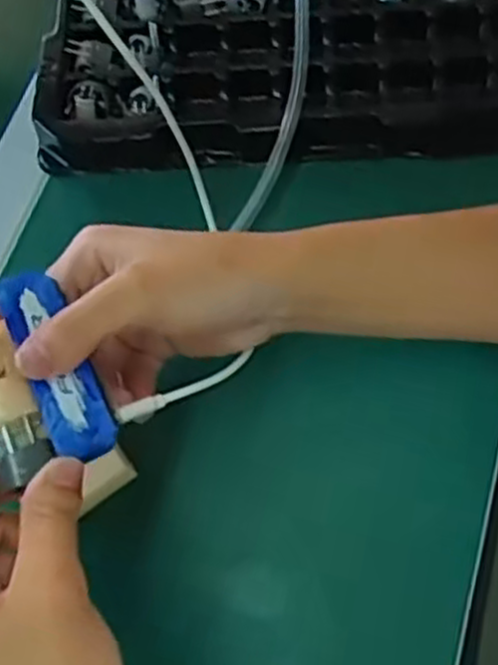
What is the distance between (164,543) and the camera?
1.342 ft

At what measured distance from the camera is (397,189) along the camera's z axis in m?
0.479

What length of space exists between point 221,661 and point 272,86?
1.032 feet

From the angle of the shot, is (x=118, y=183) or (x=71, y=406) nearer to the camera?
(x=71, y=406)

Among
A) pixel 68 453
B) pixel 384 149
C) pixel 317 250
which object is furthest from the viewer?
pixel 384 149

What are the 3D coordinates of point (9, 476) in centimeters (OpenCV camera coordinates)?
(-8.9, 5.2, 30.9)

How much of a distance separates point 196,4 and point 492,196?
224 mm

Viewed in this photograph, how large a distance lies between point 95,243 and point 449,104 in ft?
0.735

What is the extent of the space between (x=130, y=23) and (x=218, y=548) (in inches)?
12.67

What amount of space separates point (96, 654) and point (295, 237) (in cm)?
18.0

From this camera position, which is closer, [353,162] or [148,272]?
[148,272]

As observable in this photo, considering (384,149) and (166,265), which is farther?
(384,149)

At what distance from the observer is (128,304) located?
317 mm

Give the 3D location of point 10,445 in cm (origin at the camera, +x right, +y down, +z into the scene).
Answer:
(-9.1, 4.2, 31.4)

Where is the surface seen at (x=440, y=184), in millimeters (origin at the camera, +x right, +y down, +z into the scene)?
(118, -91, 473)

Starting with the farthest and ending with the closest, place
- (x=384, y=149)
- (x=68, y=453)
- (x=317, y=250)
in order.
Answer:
(x=384, y=149) → (x=317, y=250) → (x=68, y=453)

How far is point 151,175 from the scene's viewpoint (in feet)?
1.588

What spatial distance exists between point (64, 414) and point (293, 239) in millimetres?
121

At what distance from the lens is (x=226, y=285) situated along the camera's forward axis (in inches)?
12.93

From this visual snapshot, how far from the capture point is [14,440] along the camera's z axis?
0.315 meters

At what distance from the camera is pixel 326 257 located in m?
0.350

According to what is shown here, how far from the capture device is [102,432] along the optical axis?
0.320 meters

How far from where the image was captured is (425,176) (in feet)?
1.541
